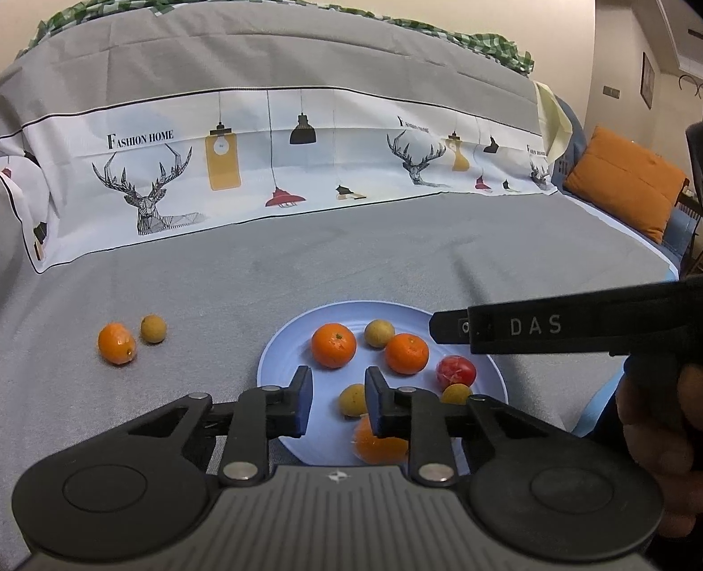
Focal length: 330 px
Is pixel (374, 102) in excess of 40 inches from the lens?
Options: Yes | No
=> No
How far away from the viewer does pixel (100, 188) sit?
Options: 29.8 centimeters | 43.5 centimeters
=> 43.5 centimeters
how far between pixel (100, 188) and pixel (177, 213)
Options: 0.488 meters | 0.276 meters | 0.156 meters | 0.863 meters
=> 0.156 meters
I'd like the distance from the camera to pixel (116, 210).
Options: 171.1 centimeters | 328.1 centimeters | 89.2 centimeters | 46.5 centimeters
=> 46.5 centimeters
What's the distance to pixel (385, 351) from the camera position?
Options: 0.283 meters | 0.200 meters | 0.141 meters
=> 0.283 meters
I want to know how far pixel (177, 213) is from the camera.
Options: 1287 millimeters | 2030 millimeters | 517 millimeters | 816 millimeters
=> 517 millimeters
